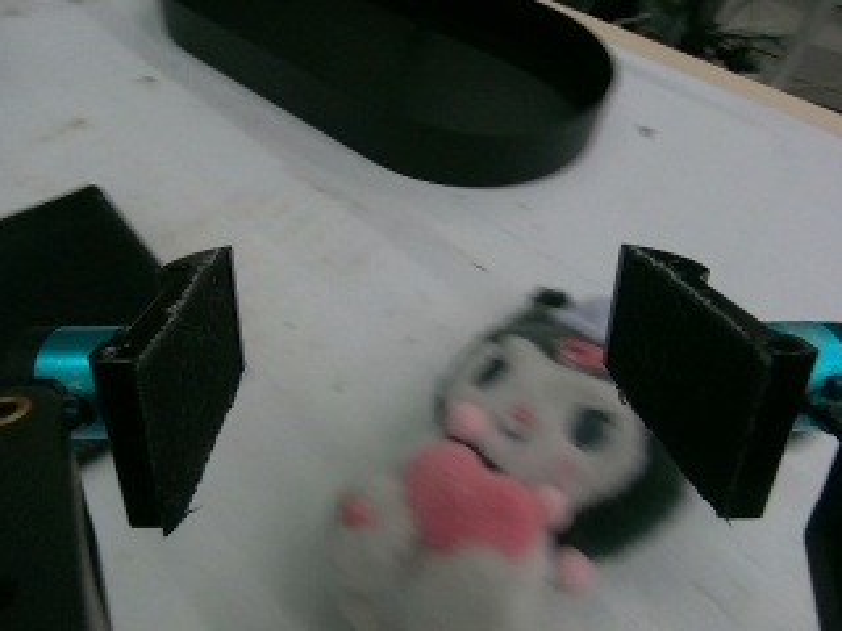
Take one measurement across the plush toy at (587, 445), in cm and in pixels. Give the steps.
Physical size ≈ 6.2 cm
Edge pixels: (497, 329), (652, 527)
Apparent size = √((652 − 497)² + (527 − 329)²) = 251 px
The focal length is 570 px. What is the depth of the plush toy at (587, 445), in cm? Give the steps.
Depth = focal length × physical size ÷ apparent size = 570 × 6.2 ÷ 251 = 14.1 cm
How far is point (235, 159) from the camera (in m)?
0.273
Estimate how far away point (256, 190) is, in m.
0.259
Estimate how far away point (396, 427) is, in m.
0.186
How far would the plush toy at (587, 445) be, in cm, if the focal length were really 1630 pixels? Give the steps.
Depth = focal length × physical size ÷ apparent size = 1630 × 6.2 ÷ 251 = 40.3 cm
